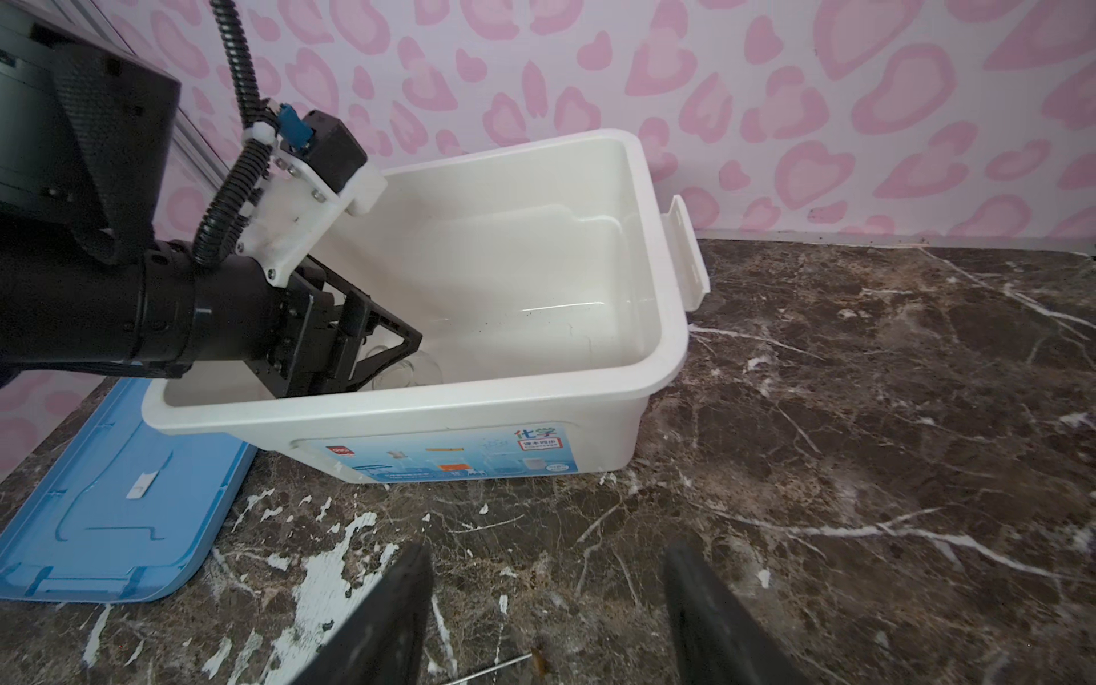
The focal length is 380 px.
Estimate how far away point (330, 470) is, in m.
0.31
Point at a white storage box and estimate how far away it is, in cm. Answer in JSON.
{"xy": [519, 248], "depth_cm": 39.0}
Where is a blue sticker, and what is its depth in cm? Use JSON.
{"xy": [519, 450], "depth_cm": 27.9}
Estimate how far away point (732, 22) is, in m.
0.35
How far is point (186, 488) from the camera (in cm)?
39.3
